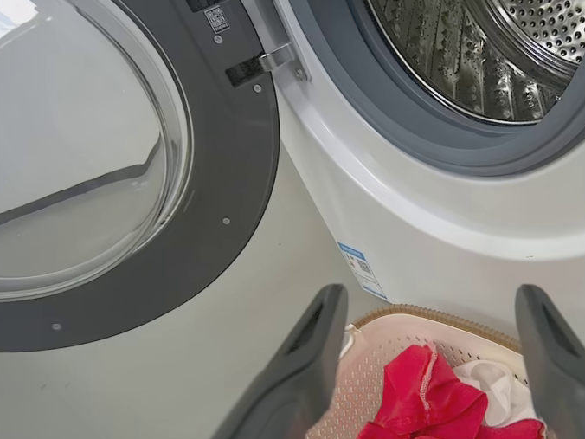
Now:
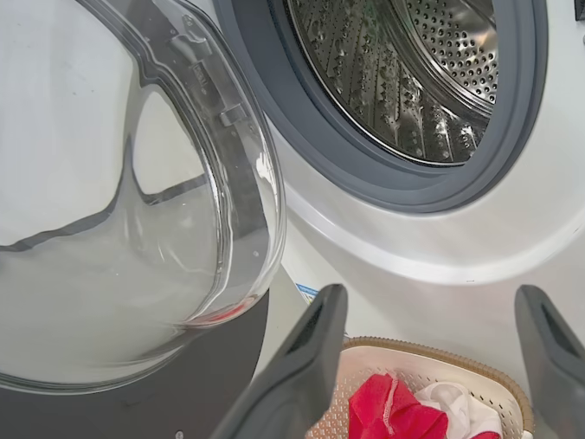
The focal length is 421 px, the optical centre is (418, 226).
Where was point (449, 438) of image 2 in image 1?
[488, 420]
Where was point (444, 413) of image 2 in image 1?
[484, 393]
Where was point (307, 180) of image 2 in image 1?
[354, 131]
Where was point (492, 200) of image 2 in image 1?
[566, 166]
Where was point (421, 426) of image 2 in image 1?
[458, 404]
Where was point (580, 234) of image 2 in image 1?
out of view
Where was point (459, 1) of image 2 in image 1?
out of view
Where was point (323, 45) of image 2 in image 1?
out of view
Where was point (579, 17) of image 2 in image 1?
out of view
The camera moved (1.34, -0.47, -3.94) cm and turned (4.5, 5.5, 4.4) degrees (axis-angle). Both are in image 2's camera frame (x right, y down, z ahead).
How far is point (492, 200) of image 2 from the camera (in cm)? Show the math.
Match in image 1: (566, 166)
Lens distortion: small
Corrected for the turn = (566, 166) rotated by (-4.5, -5.5, -4.4) degrees = (517, 191)
Shift in x = 517 - 492 = 25 px
Pixels from centre = 517 - 418 = 99 px
Depth = (focal length * move right - pixels from centre * move ahead) / shift = (421 * 1.34 - 99 * (-3.94)) / 25 = (564.14 - (-390.06)) / 25 = 954.2 / 25 = 38.2 cm
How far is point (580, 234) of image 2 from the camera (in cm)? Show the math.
Match in image 1: out of view, so can't triangulate
Estimated depth ~ 32.4 cm
